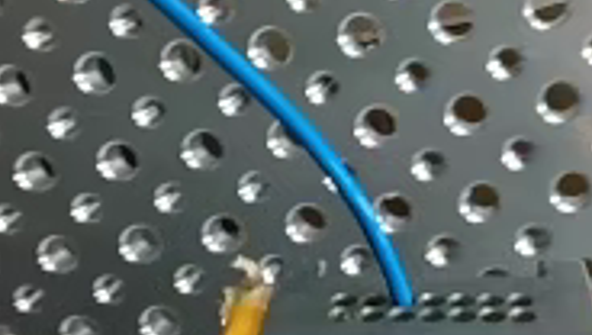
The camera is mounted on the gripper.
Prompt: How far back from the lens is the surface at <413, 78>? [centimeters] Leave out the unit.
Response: 21.2

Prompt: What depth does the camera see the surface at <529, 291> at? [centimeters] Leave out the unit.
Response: 12.0

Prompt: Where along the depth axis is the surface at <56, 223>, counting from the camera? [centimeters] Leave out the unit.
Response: 23.4

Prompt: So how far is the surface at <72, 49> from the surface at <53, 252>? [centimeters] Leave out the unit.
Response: 4.9

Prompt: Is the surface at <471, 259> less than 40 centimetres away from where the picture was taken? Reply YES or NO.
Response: YES.

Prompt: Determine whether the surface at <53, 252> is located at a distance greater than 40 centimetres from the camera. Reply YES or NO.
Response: NO.

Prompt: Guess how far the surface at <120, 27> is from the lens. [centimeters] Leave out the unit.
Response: 22.1

